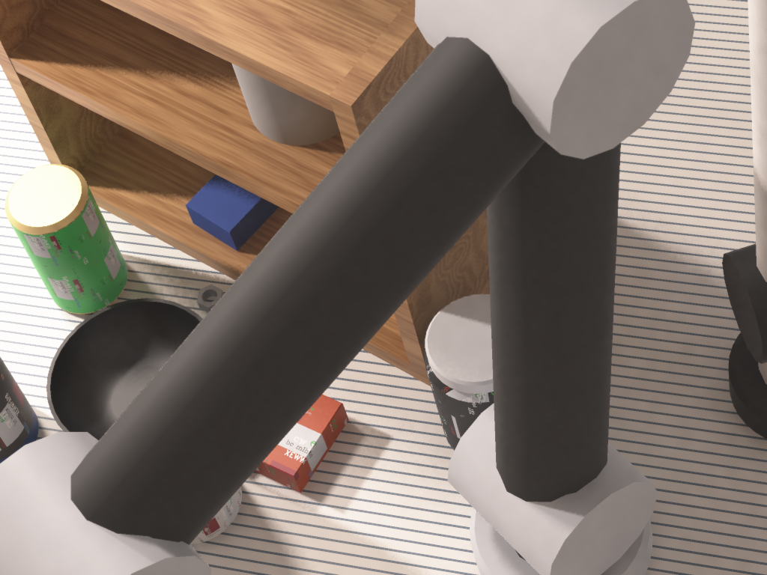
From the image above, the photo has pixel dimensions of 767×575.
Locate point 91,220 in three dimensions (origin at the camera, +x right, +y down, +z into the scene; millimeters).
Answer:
(-225, -52, 1550)

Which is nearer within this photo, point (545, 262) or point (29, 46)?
point (545, 262)

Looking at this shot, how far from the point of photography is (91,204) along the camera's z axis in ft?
5.070

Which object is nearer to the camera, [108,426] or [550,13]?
[550,13]

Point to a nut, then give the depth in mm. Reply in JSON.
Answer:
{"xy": [207, 294], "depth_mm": 1609}

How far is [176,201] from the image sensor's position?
1.650m

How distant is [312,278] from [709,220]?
2.044 ft

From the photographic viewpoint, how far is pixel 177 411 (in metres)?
1.049

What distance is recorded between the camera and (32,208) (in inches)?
60.45

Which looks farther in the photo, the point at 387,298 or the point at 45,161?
the point at 45,161

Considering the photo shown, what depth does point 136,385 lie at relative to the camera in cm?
157.4

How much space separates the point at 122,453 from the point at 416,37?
0.364 metres

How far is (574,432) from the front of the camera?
125.4cm

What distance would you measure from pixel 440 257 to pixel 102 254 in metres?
0.590

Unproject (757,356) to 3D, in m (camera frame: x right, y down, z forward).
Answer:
(0.255, 0.047, 1.370)

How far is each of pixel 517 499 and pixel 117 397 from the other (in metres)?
0.386

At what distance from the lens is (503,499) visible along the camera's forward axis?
1336mm

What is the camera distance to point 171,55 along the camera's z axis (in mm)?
1517
